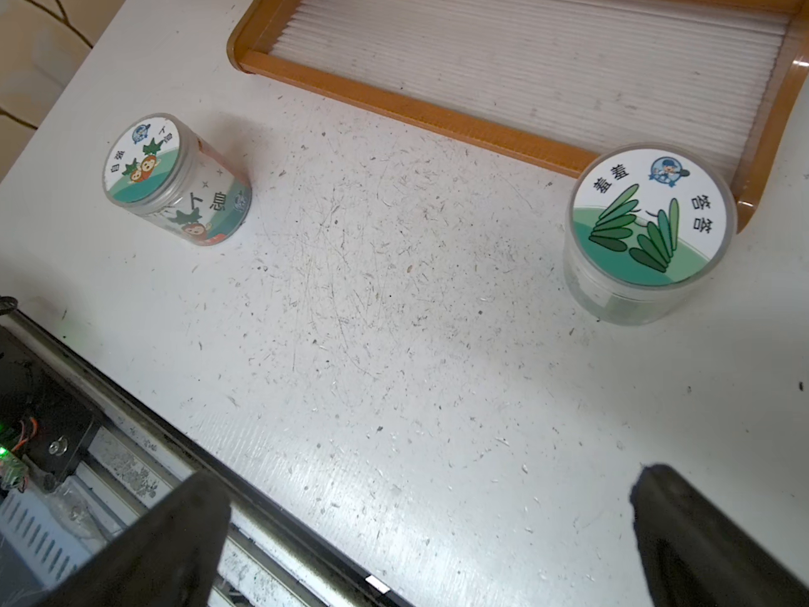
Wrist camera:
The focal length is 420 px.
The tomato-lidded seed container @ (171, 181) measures 8cm across.
